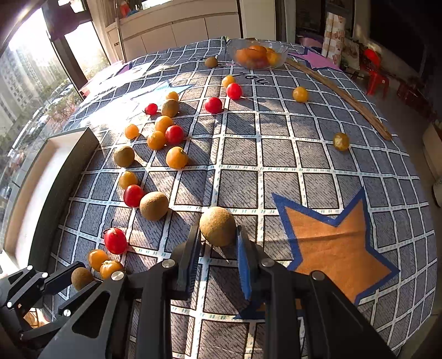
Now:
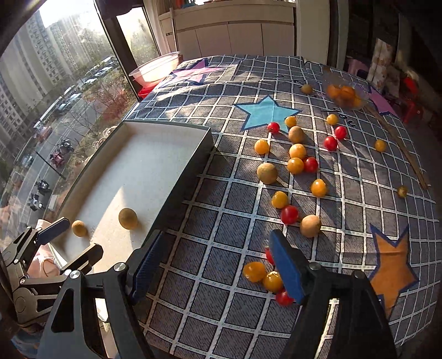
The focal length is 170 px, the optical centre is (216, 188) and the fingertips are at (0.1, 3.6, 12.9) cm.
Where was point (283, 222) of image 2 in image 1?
[129, 205]
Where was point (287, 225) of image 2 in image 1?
[136, 208]
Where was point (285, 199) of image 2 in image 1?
[131, 179]
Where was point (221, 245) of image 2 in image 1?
[84, 235]
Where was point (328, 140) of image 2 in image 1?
[209, 101]
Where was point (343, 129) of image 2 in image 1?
[238, 86]
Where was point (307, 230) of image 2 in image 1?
[144, 213]
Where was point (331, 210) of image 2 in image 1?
[196, 183]
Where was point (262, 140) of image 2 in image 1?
[132, 124]
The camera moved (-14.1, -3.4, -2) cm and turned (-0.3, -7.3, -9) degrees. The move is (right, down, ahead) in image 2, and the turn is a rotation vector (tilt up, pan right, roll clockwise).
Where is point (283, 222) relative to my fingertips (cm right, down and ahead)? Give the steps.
In image 1: (129, 205)
Lens distortion: too large to triangulate
Depth ≈ 17.7 cm
Right of the camera ≈ 7.5 cm
Down from the camera ≈ 3.8 cm
Offset = (right, down, depth) − fingertips = (7.5, 3.8, 17.7) − (0.1, 3.6, 12.9) = (7.4, 0.2, 4.8) cm
Is that point where the fingertips would close? no
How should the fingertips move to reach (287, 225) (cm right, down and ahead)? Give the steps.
In image 1: (136, 208)
Lens distortion: too large to triangulate
Depth ≈ 18.0 cm
Right of the camera ≈ 8.1 cm
Down from the camera ≈ 4.2 cm
Offset = (right, down, depth) − fingertips = (8.1, 4.2, 18.0) − (0.1, 3.6, 12.9) = (8.0, 0.6, 5.1) cm
Is that point where the fingertips would close? no
